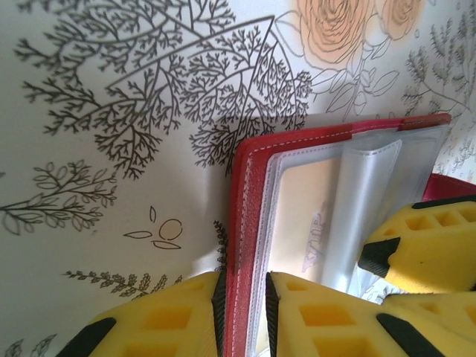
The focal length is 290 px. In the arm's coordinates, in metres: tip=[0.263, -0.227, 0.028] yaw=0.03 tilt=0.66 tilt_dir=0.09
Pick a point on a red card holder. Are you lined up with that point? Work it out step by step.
Red card holder: at (255, 152)
Going straight down, the gripper lands at: (231, 271)
Gap right in the picture ≈ 0.008 m
Gap up in the picture ≈ 0.042 m
Picture right, in the arm's axes = (cos(yaw), sin(yaw)) = (cos(0.03), sin(0.03)) = (1.000, 0.030)
Picture up, in the arm's axes = (-sin(yaw), cos(yaw)) = (-0.030, 1.000)
Move = gap right × picture right + gap up × picture up = 0.008 × (1.000, 0.030) + 0.042 × (-0.030, 1.000) = (0.007, 0.042) m
Target = tip + move = (0.263, -0.227) + (0.007, 0.042) = (0.270, -0.185) m
Length of the move = √(0.007² + 0.042²) = 0.043 m
Lined up (within 0.02 m)? 0.043 ≥ 0.02, so no
